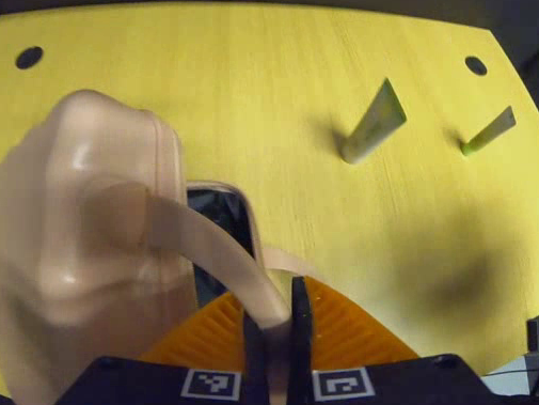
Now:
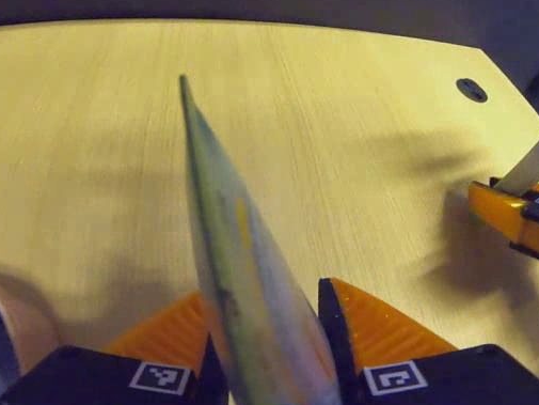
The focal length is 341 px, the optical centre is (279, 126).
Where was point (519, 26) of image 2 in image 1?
[516, 18]
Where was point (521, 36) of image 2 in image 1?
[525, 22]
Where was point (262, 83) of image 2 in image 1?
[342, 55]
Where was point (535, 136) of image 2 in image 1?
[520, 105]
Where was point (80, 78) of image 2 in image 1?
[214, 47]
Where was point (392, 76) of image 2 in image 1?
[422, 52]
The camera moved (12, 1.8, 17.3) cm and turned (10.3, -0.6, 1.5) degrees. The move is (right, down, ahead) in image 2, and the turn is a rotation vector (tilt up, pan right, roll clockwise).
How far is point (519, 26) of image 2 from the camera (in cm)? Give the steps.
In image 1: (516, 18)
Lens distortion: too large to triangulate
Depth ≈ 46.5 cm
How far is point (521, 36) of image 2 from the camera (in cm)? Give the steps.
In image 1: (525, 22)
Lens distortion: too large to triangulate
Depth ≈ 48.9 cm
